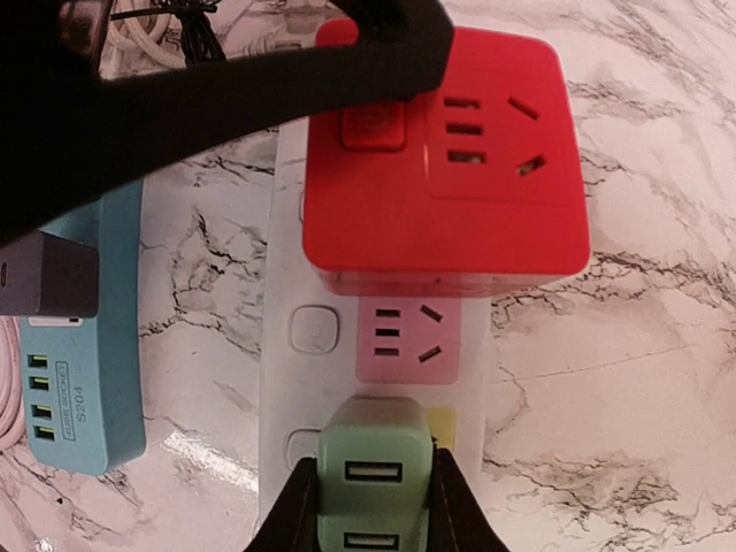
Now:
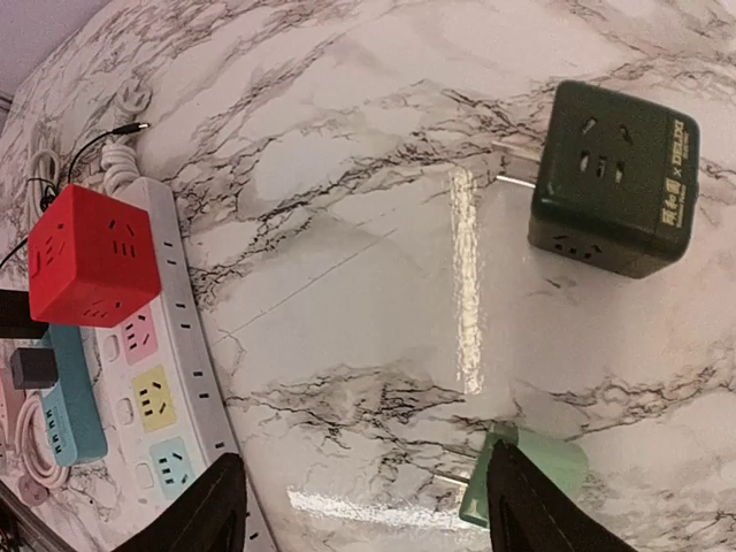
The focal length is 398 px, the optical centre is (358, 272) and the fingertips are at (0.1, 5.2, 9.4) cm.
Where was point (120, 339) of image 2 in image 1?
[353, 326]
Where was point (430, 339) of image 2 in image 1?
[682, 447]
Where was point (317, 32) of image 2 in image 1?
[666, 86]
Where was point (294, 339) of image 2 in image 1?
[590, 414]
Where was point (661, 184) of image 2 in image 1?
out of view
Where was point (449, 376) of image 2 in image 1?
[678, 479]
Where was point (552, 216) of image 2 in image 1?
out of view
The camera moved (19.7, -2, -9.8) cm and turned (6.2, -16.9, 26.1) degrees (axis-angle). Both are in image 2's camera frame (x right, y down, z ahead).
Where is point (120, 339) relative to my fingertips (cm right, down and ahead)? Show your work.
In image 1: (353, 326)
Lens distortion: too large to triangulate
Depth ~ 21.7 cm
Right of the camera ~ -15.0 cm
Down from the camera ~ 4.2 cm
Offset = (right, down, depth) - fingertips = (-15.0, 4.2, 21.7) - (0.1, 5.2, 9.4) = (-15.1, -1.0, 12.3) cm
Would closing now pinch that exact spot? no
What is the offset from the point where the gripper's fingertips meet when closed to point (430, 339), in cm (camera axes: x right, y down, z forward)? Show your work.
In image 1: (682, 447)
Lens distortion: too large to triangulate
Depth ~ 17.9 cm
Right of the camera = (x - centre x) * depth / focal length = (430 - 358) * 17.9 / 398 = 3.2 cm
Down from the camera = (y - centre y) * depth / focal length = (339 - 272) * 17.9 / 398 = 3.0 cm
Offset = (right, down, depth) - fingertips = (3.2, 3.0, 17.9) - (0.1, 5.2, 9.4) = (3.1, -2.2, 8.5) cm
Would closing now pinch that exact spot? no
